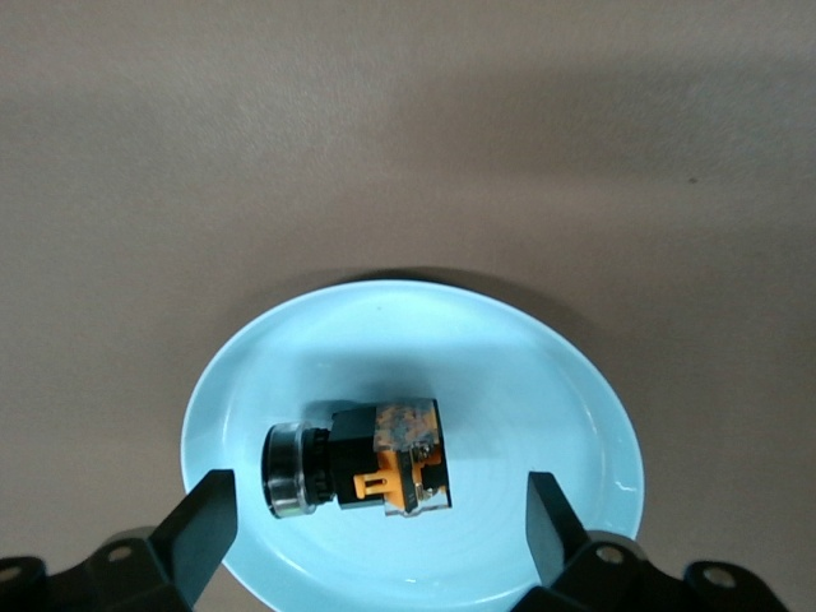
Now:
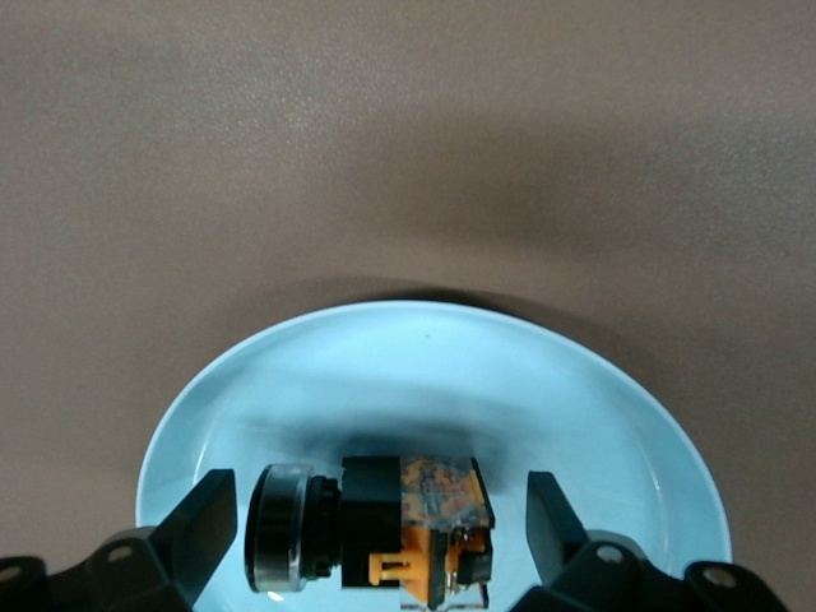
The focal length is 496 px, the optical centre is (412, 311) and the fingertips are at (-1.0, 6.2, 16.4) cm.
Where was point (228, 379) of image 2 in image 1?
[236, 362]
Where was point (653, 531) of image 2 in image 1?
[588, 447]
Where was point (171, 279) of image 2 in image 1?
[179, 295]
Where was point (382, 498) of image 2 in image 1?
[361, 436]
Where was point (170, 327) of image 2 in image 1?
[185, 330]
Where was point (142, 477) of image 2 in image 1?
[183, 445]
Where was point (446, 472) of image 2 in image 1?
[412, 412]
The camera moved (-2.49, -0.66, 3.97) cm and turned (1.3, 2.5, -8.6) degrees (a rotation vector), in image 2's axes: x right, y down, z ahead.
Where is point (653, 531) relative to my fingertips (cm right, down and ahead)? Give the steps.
In image 1: (588, 447)
Lens distortion: small
Without the rotation = (588, 447) rotated by (-1.3, -2.5, 8.6) degrees = (542, 480)
Parallax in x = 542 − 653 = -111 px
Pixels from centre = 542 − 412 = 130 px
Depth = (focal length × move right − pixels from centre × move ahead) ÷ parallax = (496 × (-2.49) − 130 × 3.97) ÷ (-111) = (-1235.04 − 516.1) ÷ (-111) = -1751.14 ÷ (-111) = 15.8 cm
Right of the camera = (x − centre x) × depth ÷ focal length = (653 − 412) × 15.8 ÷ 496 = 7.7 cm
Down from the camera = (y − centre y) × depth ÷ focal length = (531 − 311) × 15.8 ÷ 496 = 7.0 cm
Offset = (right, down, depth) − fingertips = (7.7, 7.0, 15.8) − (-1.0, 6.2, 16.4) = (8.7, 0.8, -0.6) cm
If I closed now, would that point be between the fingertips? no
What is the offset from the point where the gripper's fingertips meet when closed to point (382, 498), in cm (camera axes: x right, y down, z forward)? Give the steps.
In image 1: (361, 436)
Lens distortion: small
Without the rotation = (361, 436) rotated by (-1.3, -2.5, 8.6) degrees = (319, 438)
Parallax in x = 319 − 382 = -63 px
Pixels from centre = 319 − 412 = -93 px
Depth = (focal length × move right − pixels from centre × move ahead) ÷ parallax = (496 × (-2.49) − (-93) × 3.97) ÷ (-63) = (-1235.04 − (-369.21)) ÷ (-63) = -865.83 ÷ (-63) = 13.7 cm
Right of the camera = (x − centre x) × depth ÷ focal length = (382 − 412) × 13.7 ÷ 496 = -0.8 cm
Down from the camera = (y − centre y) × depth ÷ focal length = (498 − 311) × 13.7 ÷ 496 = 5.2 cm
Offset = (right, down, depth) − fingertips = (-0.8, 5.2, 13.7) − (-1.0, 6.2, 16.4) = (0.2, -1.0, -2.7) cm
If I closed now, would that point be between the fingertips? maybe
